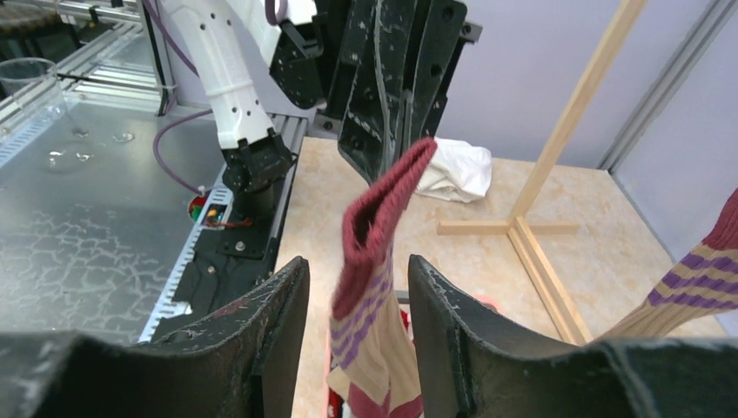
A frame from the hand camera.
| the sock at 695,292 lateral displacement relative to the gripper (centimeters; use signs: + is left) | -24 |
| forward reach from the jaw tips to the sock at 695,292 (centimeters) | 5 |
